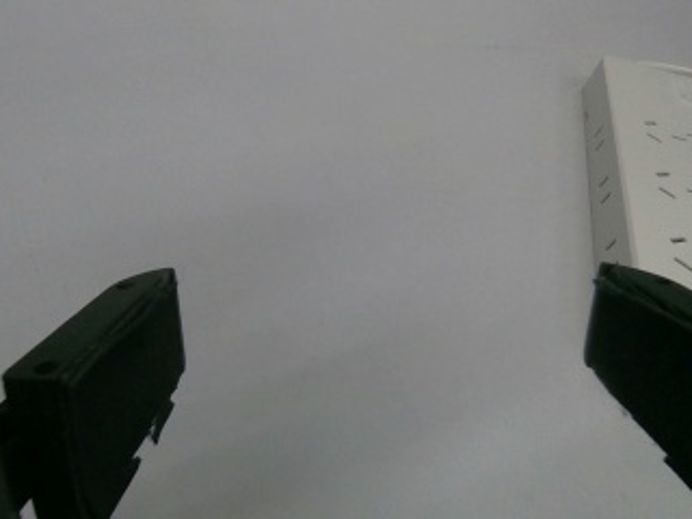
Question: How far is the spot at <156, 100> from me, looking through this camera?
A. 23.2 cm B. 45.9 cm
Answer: A. 23.2 cm

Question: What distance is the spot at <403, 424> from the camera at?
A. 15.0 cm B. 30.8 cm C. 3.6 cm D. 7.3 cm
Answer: A. 15.0 cm

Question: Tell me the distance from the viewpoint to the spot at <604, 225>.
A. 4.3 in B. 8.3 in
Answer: B. 8.3 in

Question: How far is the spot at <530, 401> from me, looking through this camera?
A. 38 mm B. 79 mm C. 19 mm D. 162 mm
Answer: D. 162 mm

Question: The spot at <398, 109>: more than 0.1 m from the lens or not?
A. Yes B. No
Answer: A. Yes

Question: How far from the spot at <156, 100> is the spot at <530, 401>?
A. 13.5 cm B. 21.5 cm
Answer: B. 21.5 cm

